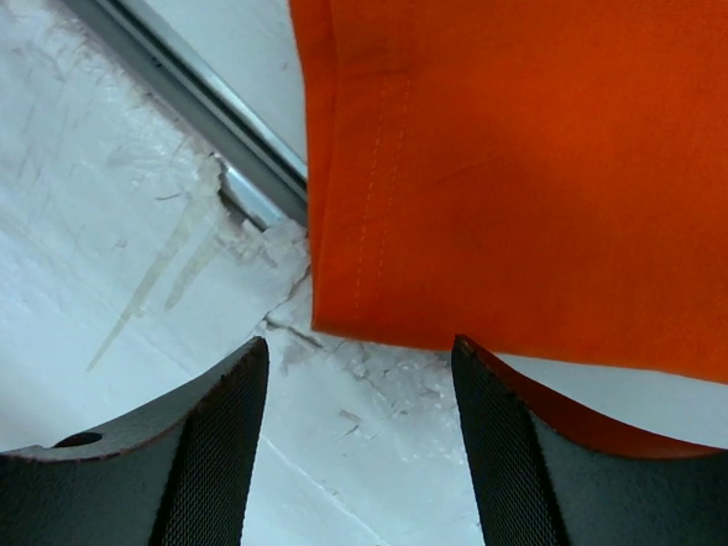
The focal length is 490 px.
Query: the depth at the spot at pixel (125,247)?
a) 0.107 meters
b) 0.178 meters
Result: b) 0.178 meters
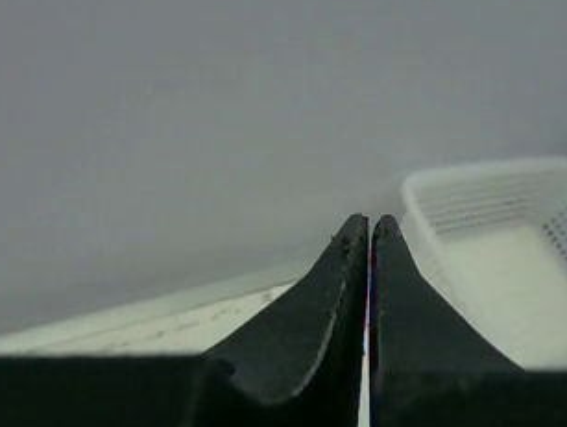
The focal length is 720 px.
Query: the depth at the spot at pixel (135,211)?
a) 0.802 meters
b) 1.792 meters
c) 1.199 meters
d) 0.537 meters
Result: d) 0.537 meters
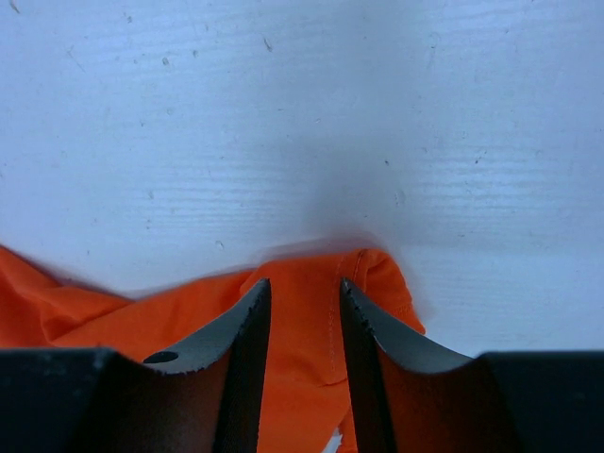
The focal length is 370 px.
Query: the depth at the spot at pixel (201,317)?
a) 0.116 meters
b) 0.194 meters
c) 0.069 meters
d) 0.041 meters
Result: b) 0.194 meters
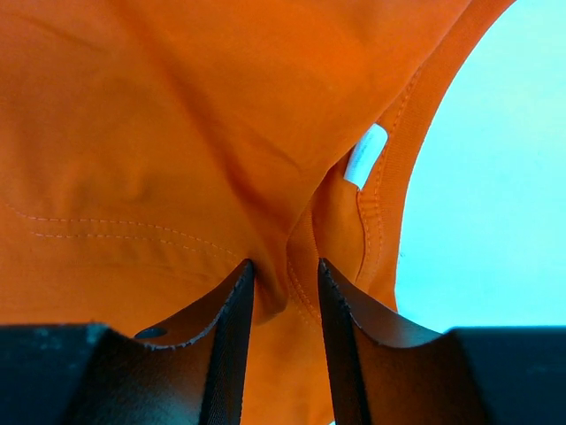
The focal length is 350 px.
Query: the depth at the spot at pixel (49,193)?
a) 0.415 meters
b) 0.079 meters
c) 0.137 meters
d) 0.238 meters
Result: c) 0.137 meters
